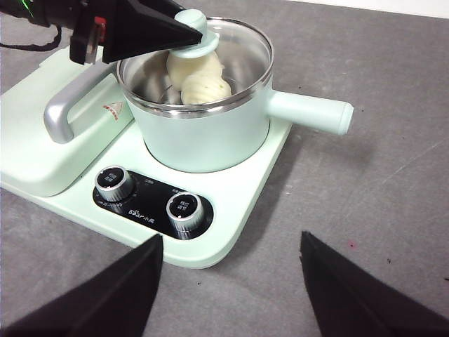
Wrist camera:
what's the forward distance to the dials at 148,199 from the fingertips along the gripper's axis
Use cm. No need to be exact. 18
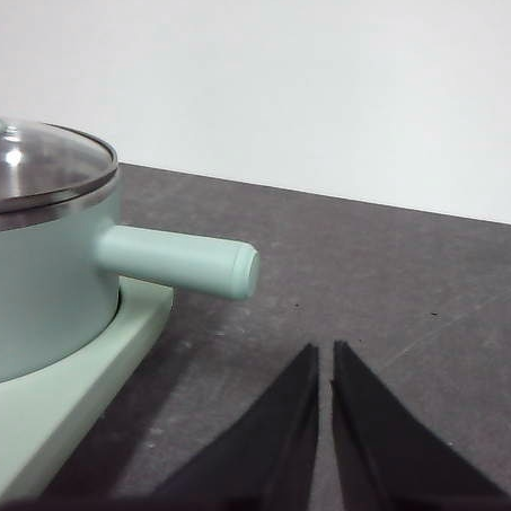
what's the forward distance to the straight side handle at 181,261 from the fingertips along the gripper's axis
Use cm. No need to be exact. 14
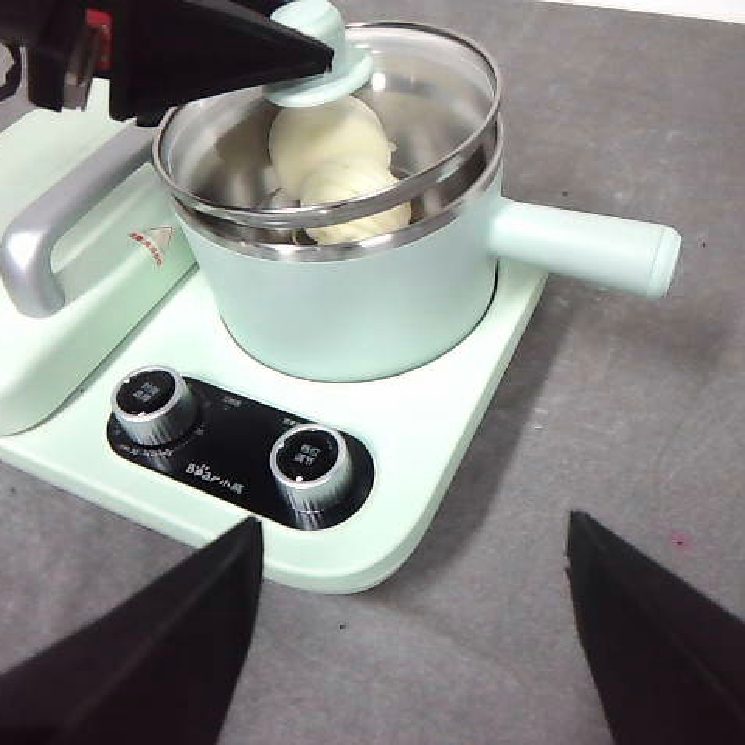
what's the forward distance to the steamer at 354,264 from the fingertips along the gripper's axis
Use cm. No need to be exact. 17
